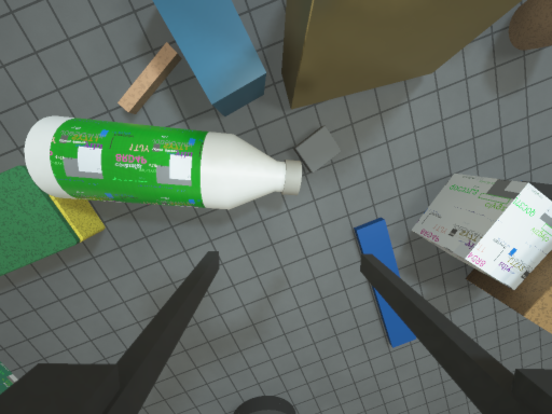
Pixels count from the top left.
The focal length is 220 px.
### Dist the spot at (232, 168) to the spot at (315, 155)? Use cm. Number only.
8.4

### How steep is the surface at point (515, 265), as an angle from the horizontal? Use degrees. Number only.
0

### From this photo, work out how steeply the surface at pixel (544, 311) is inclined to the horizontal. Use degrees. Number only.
30

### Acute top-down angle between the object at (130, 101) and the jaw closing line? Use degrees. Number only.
46

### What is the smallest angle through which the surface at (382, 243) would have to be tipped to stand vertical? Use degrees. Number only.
90

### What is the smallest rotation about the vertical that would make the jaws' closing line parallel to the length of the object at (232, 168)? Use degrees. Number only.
4

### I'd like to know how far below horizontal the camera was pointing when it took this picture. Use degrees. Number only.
75

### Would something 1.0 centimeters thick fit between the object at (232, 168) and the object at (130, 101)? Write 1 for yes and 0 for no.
1

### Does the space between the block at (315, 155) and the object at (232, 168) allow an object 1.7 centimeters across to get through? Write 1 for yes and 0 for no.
0

